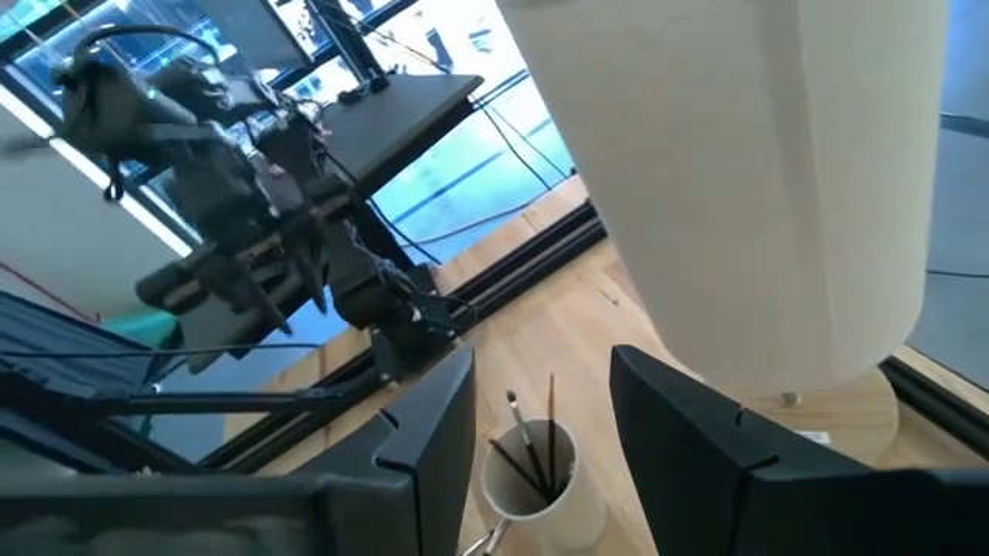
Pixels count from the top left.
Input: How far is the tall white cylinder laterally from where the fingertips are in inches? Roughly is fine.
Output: 3 in right
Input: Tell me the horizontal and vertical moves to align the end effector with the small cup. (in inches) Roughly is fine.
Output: 1 in right, 10 in down
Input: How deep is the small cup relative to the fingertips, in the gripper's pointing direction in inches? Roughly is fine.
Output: 8 in
